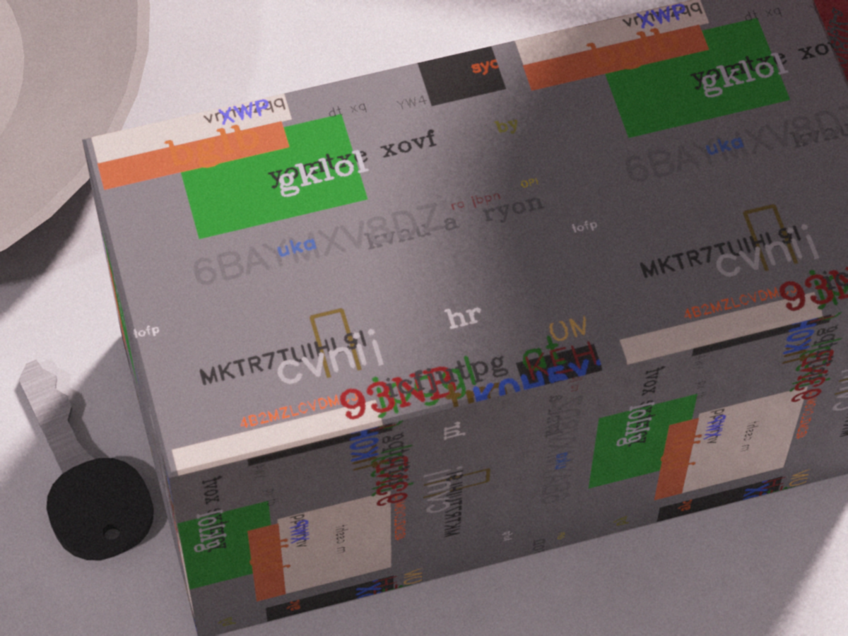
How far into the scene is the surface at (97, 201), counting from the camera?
about 56.4 centimeters

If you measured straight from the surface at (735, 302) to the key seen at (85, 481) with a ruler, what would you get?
about 16.6 centimeters

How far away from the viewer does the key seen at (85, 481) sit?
about 62.4 centimeters

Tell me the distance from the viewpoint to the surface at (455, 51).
about 68.4 centimeters

